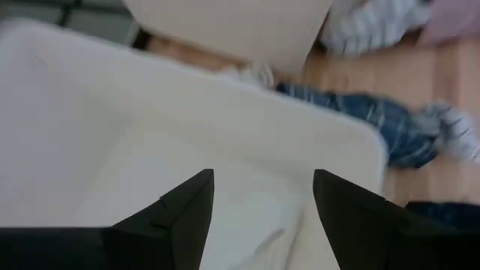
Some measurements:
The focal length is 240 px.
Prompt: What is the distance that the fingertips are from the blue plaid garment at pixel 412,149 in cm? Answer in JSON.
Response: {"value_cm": 30.4}

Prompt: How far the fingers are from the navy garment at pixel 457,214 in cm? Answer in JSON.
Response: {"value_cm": 35.3}

